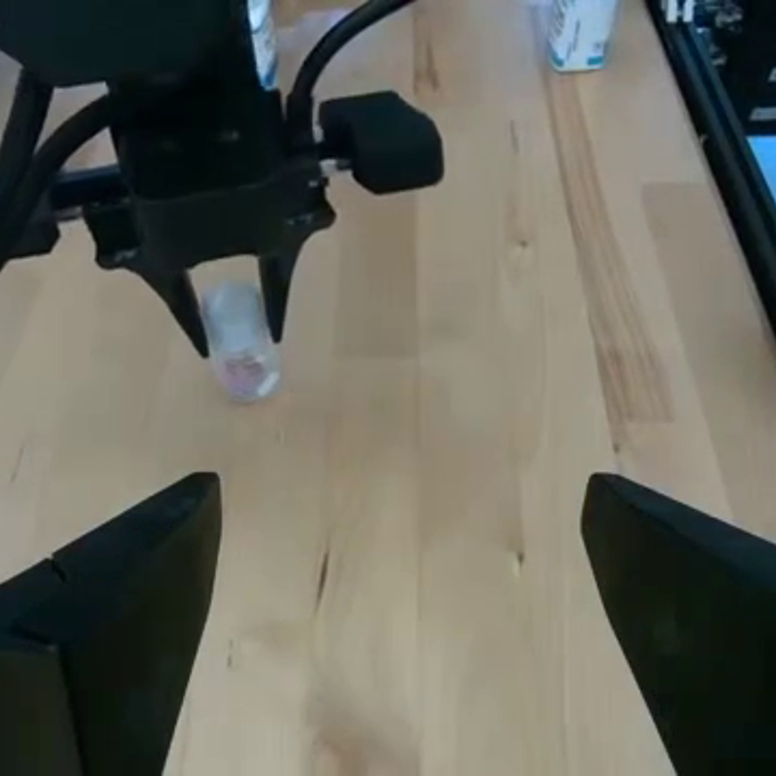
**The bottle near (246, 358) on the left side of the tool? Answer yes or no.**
yes

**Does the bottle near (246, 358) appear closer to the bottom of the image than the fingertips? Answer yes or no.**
no

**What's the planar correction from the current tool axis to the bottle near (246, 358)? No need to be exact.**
left by 6cm, down by 5cm

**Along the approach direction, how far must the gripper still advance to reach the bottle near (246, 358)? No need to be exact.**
23cm

